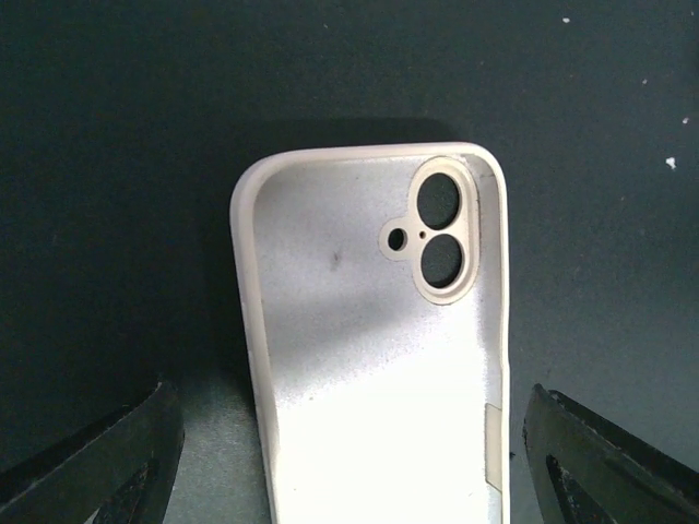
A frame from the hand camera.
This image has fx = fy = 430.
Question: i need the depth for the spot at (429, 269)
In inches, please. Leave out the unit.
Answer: 5.0

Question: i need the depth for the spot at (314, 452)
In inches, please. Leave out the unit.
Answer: 4.6

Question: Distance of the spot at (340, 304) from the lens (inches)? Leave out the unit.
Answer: 4.5

